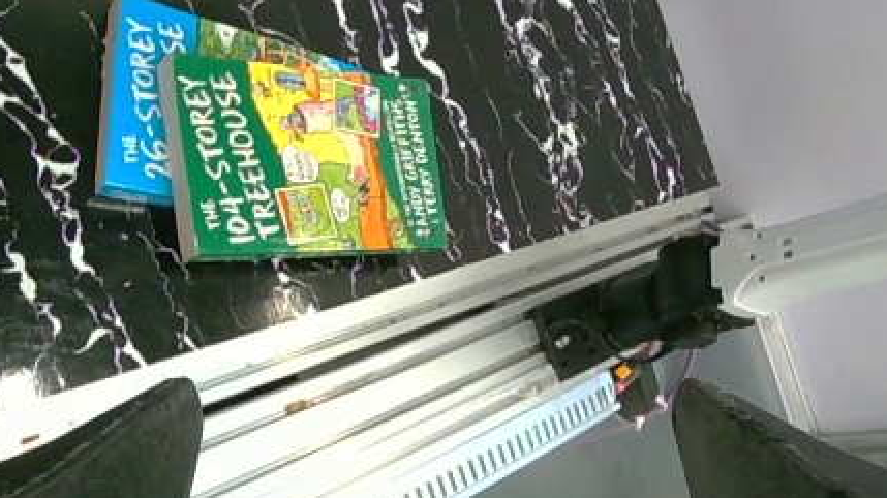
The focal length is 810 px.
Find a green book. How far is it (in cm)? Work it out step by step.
Pixel: (302, 164)
Opposite edges: (298, 67), (307, 255)
Span in the image = √((307 − 298)² + (255 − 67)²) = 188 px
True span ≈ 13.1 cm
Distance from the camera = focal length × true span ÷ span in the image = 810 × 13.1 ÷ 188 = 56.4 cm
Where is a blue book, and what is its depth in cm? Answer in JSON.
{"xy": [147, 29], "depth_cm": 51.2}
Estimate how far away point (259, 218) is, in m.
0.513
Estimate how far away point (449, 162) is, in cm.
68.8
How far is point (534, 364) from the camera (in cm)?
69.9
